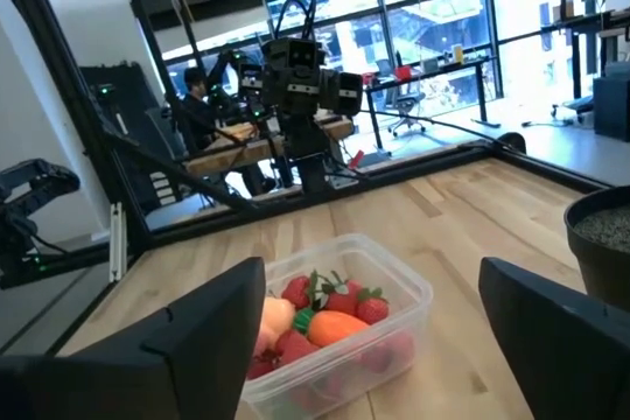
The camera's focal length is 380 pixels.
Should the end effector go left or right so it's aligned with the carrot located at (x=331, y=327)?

left

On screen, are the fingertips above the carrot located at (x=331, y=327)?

yes

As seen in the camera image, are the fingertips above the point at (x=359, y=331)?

yes

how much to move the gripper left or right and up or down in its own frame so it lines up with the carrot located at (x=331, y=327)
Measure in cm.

2 centimetres to the left, 15 centimetres down

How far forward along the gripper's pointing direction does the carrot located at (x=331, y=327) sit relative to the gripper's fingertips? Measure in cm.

around 17 centimetres

